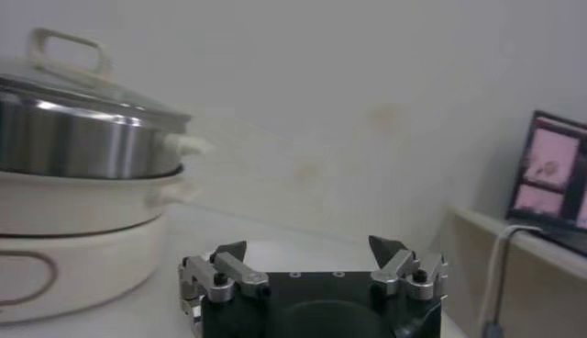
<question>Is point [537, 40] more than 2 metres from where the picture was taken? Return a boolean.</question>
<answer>false</answer>
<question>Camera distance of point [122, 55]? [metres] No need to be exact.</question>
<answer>0.65 metres</answer>
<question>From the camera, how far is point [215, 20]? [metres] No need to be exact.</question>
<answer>0.66 metres</answer>
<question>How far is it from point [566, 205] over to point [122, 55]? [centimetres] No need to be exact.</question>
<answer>104 centimetres</answer>
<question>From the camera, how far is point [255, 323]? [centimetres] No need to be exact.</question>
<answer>13 centimetres</answer>
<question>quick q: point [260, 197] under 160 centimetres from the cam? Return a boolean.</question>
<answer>true</answer>
